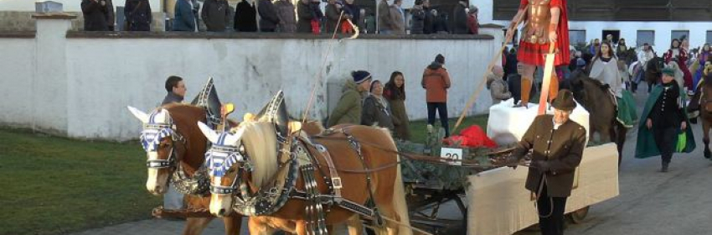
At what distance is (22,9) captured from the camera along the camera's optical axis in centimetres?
2220

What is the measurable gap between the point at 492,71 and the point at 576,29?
28472 millimetres

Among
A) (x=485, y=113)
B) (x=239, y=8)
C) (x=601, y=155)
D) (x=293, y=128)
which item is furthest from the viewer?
(x=485, y=113)

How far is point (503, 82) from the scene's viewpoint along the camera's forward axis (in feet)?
60.4

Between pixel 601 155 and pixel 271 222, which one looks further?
pixel 601 155

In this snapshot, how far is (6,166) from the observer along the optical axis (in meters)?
14.2

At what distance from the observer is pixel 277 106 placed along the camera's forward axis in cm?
767

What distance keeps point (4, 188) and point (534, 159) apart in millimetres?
6403

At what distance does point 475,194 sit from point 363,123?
139 inches

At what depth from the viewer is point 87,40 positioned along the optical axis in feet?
55.6

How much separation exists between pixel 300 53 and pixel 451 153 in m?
10.2

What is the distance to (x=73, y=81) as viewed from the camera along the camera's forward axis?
55.8 ft

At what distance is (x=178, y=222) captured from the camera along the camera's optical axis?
12.0 metres

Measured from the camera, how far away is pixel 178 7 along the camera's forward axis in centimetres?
1909

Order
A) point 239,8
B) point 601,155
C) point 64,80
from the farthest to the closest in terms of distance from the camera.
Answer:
point 239,8 > point 64,80 > point 601,155

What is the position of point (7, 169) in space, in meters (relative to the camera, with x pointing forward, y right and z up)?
(14.05, -4.38, -0.65)

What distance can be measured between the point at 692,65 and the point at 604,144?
2130 centimetres

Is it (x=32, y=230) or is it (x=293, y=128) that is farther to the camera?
(x=32, y=230)

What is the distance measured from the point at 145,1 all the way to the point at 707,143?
375 inches

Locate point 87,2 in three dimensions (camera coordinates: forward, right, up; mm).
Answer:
(17609, -4230, 1802)

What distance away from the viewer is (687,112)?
18375mm

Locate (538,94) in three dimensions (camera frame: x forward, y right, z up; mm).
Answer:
(24172, 3940, 498)

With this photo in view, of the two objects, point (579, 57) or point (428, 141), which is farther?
point (579, 57)
